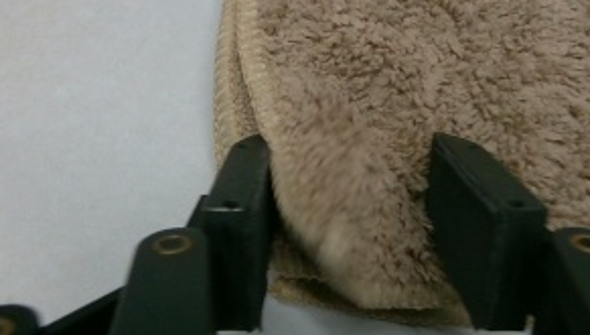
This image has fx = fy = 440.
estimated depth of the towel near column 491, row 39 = 10 cm.
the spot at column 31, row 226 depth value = 11 cm.
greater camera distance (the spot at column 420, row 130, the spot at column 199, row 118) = The spot at column 199, row 118.
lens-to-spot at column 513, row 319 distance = 7 cm.
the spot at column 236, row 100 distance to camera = 10 cm.
